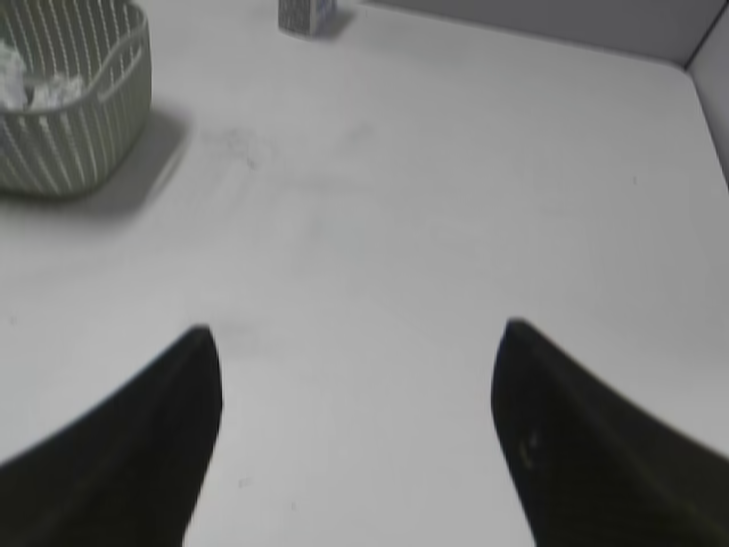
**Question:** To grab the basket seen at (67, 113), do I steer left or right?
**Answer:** left

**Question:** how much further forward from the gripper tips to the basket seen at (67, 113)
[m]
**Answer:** 0.252 metres

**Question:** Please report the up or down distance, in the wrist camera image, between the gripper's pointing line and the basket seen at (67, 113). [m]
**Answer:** up 0.009 metres

